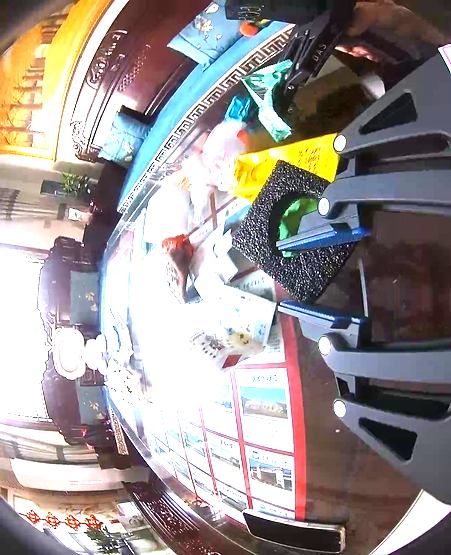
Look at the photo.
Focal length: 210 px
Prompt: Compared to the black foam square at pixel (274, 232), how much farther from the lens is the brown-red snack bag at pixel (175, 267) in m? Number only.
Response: 0.148

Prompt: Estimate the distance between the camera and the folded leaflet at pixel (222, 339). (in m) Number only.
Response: 0.222

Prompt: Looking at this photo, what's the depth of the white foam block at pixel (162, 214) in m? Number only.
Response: 0.310

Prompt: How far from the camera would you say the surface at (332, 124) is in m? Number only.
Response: 0.165

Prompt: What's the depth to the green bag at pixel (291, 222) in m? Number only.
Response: 0.163

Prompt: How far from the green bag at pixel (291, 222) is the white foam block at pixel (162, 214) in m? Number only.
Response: 0.220

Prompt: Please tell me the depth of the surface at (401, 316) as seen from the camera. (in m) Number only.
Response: 0.115

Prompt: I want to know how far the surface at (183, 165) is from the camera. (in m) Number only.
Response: 0.252

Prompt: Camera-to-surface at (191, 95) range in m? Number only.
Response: 0.738

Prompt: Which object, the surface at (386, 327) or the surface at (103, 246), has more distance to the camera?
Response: surface at (103, 246)

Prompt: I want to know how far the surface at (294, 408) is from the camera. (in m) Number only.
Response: 0.169

